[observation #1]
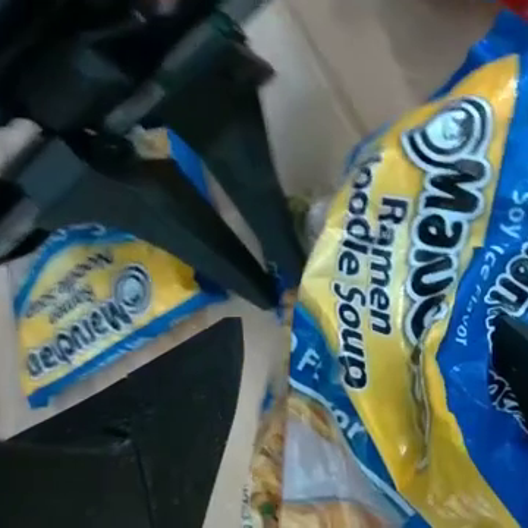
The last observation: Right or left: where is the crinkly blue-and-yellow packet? Right
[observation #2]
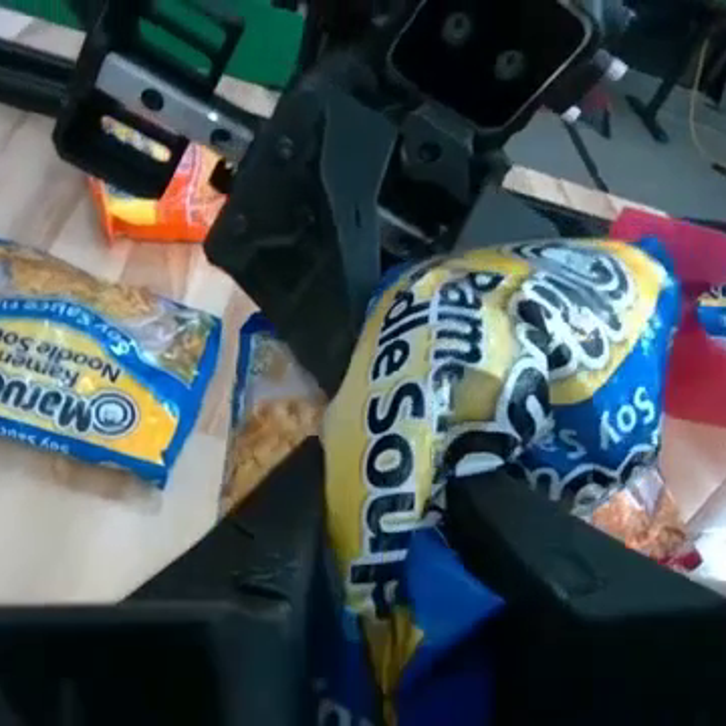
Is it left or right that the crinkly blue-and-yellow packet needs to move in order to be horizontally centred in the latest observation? Right
